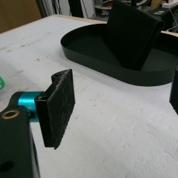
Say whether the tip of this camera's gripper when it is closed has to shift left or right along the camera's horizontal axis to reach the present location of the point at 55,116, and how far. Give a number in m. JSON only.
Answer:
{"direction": "left", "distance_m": 0.040}

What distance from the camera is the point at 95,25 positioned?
438 millimetres

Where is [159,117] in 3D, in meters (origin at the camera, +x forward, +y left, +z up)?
(0.204, -0.094, -0.038)

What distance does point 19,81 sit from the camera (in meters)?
0.339

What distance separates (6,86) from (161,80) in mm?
289

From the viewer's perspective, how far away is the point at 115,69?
0.887ft

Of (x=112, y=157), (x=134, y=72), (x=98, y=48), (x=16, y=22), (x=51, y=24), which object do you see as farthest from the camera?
(x=16, y=22)

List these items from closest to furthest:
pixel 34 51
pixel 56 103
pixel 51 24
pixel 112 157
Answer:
pixel 56 103, pixel 112 157, pixel 34 51, pixel 51 24

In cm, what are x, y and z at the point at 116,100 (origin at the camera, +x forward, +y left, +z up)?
(24.5, -4.2, -1.8)

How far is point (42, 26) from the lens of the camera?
24.18 inches

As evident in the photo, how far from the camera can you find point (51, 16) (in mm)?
709

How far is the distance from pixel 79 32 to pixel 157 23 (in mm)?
247

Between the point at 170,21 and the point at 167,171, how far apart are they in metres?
1.688

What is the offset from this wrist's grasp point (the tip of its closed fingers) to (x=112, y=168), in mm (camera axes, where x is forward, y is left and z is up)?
(58, -2, -78)

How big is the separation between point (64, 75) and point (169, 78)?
203 millimetres

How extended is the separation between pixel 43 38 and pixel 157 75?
383 mm

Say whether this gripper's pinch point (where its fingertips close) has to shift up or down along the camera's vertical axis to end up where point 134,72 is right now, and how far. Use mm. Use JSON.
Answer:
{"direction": "up", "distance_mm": 31}

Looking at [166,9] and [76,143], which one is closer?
[76,143]

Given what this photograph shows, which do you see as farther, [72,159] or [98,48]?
[98,48]

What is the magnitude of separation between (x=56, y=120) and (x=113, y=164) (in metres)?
0.116

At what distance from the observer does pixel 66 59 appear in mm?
376

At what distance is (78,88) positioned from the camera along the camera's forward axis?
0.286 meters

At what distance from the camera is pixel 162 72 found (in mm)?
234

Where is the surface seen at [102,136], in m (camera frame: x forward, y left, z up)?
(0.202, -0.018, -0.059)

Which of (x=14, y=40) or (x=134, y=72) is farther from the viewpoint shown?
(x=14, y=40)

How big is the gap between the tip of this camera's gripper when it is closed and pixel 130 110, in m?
0.121

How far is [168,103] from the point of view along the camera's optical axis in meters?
0.219
